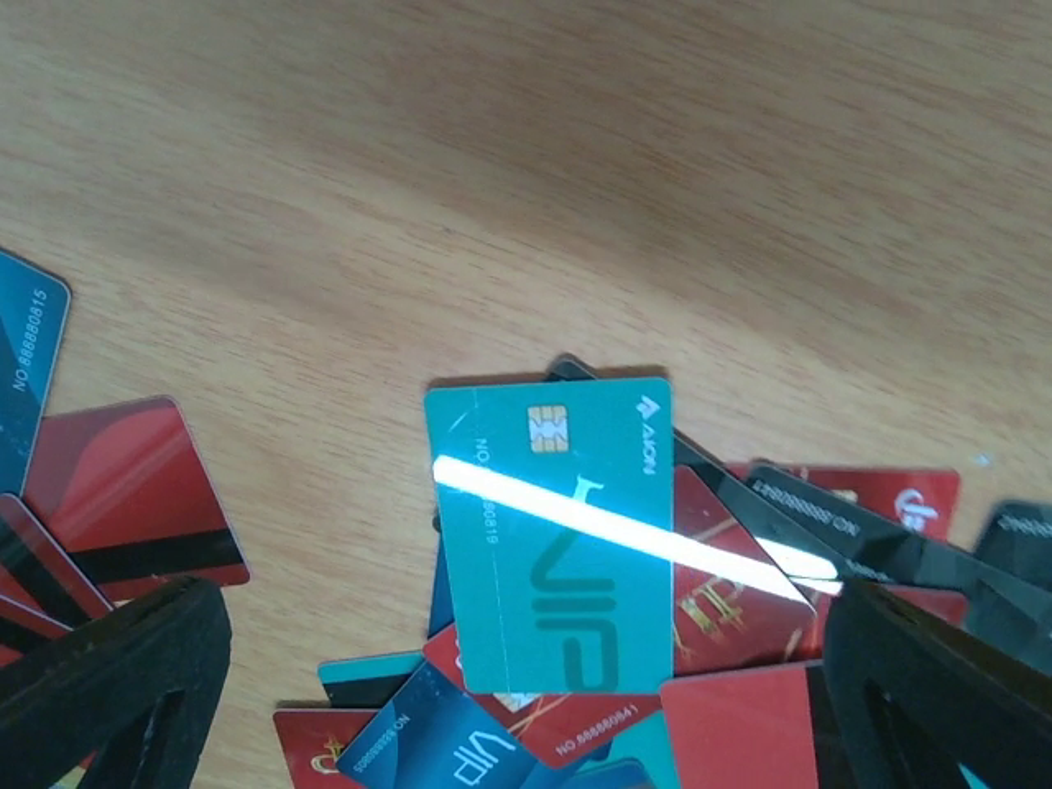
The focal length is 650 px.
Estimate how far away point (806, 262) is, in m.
0.13
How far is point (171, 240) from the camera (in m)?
0.14
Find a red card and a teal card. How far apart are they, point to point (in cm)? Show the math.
Red card: pixel (119, 484), depth ~ 16.0 cm
Teal card: pixel (553, 472), depth ~ 14.7 cm
Offset in the image plane ~ 10.8 cm
Depth offset = 16.0 - 14.7 = 1.3 cm
Distance = sqrt(offset in the image plane**2 + depth offset**2) = sqrt(10.8**2 + 1.3**2) = 10.9 cm
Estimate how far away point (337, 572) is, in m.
0.17
